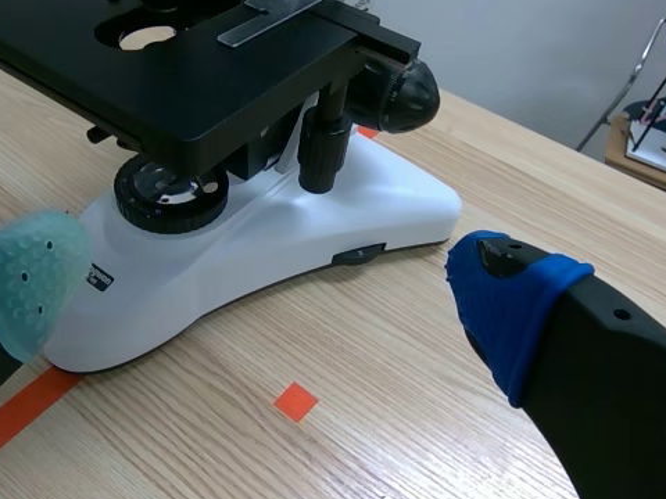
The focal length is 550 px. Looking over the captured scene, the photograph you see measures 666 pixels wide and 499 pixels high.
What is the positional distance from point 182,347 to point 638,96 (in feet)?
4.71

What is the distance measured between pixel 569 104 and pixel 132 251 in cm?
142.0

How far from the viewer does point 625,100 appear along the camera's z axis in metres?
1.40

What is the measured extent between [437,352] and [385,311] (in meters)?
0.04

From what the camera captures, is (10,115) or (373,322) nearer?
(373,322)

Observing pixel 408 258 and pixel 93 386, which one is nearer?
pixel 93 386

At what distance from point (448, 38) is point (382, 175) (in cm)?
106.6

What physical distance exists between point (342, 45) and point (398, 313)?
0.652 ft

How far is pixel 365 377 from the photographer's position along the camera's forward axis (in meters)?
0.34

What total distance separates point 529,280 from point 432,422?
0.825ft

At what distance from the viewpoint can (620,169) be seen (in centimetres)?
107.2

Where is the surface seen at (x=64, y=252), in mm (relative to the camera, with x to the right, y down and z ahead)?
(-58, 1, 115)

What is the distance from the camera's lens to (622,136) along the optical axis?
3.699ft

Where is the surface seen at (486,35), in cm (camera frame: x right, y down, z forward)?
(36.9, -51.8, 131.2)

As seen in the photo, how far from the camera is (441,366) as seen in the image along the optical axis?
0.36 metres

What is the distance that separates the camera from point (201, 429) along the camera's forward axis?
0.30 metres

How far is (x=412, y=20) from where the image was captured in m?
1.27

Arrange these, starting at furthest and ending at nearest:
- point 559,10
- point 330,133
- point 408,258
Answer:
point 559,10
point 408,258
point 330,133

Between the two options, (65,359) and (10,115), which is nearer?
(65,359)

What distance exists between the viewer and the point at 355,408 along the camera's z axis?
0.33 metres

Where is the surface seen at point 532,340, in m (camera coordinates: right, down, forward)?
(0.036, 0.016, 0.099)

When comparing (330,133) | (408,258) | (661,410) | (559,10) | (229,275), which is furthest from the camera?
(559,10)

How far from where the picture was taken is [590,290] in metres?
0.09
